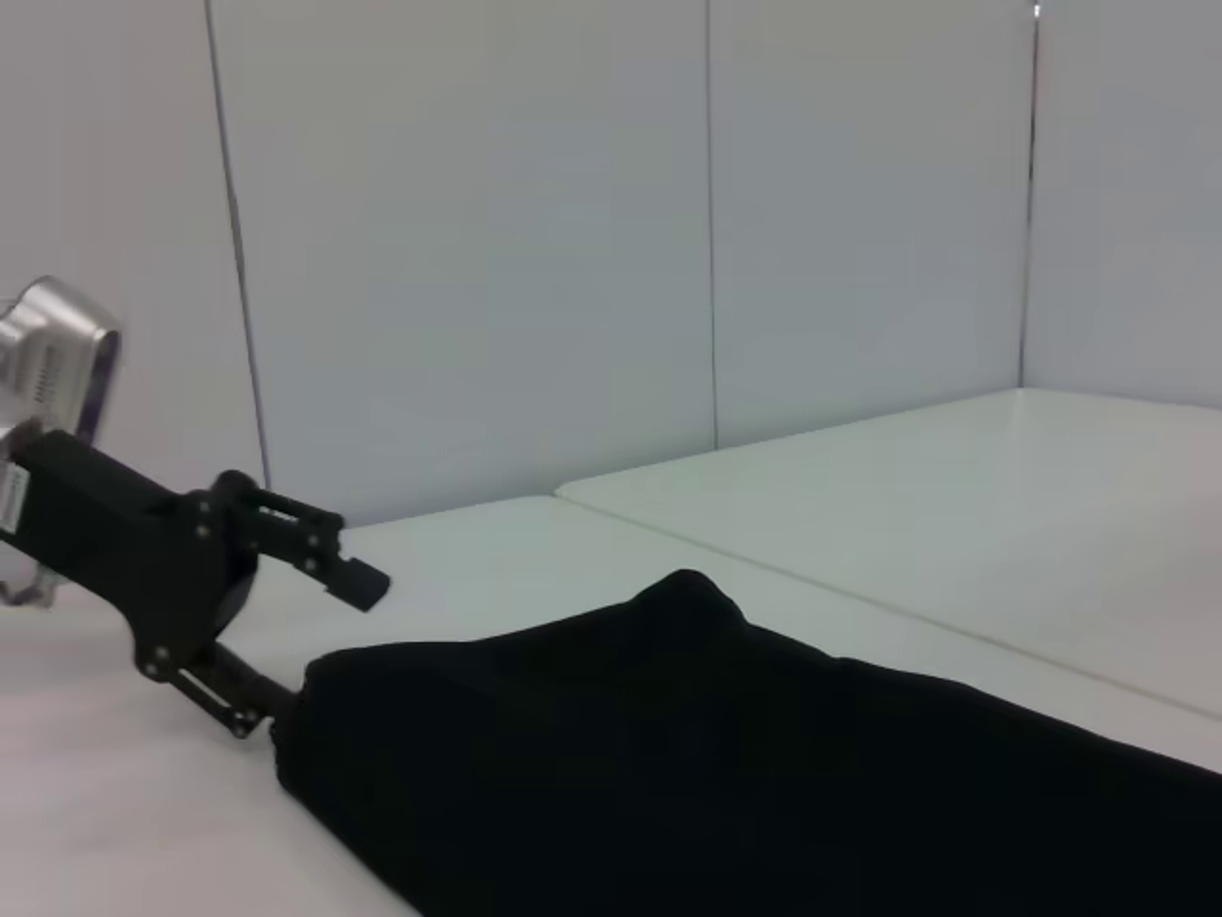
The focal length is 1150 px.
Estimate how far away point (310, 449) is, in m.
0.805
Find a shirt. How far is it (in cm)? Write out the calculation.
Location: (766, 767)
Opposite edges: (273, 743), (1116, 743)
Size in the image = 1116 - 273 = 843 px
True size ~ 32.3 cm
Depth = focal length * true size / size in the image = 1150 * 32.3 / 843 = 44.1 cm
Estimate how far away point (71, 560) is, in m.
0.466
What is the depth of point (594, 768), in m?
0.428
